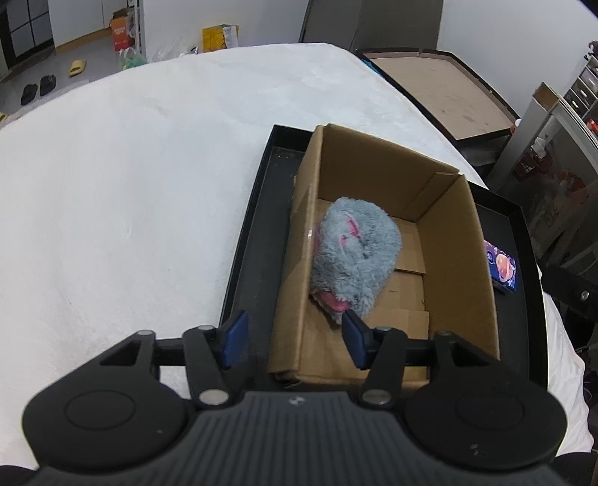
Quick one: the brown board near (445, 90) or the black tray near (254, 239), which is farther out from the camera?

the brown board

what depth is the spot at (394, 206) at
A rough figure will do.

29 cm

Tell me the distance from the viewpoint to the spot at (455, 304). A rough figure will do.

21 cm

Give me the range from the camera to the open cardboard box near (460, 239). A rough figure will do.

22 cm

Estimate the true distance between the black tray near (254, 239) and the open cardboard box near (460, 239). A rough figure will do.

19 cm

